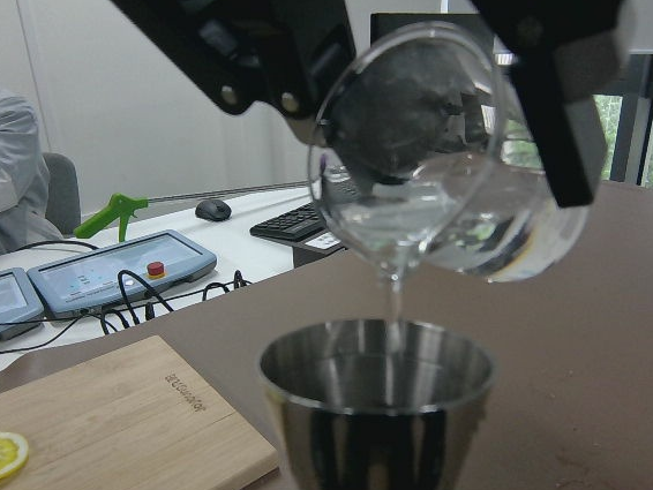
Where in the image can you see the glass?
[463,219]

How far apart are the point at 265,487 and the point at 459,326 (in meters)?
0.306

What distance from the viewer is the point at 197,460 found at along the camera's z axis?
1.379 ft

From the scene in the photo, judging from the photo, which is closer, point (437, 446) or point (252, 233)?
point (437, 446)

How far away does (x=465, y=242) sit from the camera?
146 mm

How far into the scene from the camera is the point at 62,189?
1.555 m

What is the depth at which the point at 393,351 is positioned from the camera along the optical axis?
13.6 centimetres

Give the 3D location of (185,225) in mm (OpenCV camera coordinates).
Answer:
(-344, -48, 1307)

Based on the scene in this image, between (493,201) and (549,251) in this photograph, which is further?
(549,251)

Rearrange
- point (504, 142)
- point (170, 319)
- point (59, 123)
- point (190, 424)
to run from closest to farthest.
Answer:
point (504, 142) < point (190, 424) < point (170, 319) < point (59, 123)

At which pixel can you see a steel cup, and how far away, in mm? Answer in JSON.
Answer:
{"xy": [375, 432], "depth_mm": 97}

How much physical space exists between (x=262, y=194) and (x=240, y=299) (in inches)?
33.74

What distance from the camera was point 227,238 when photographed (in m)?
1.211

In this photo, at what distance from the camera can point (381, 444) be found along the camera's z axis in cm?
9.8

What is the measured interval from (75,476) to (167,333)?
0.236 m

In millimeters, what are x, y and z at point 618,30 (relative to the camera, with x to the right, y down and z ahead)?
(58, -43, 107)

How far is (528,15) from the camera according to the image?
0.355 feet

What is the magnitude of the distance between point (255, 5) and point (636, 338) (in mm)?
602

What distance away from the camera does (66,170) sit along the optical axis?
5.128 ft
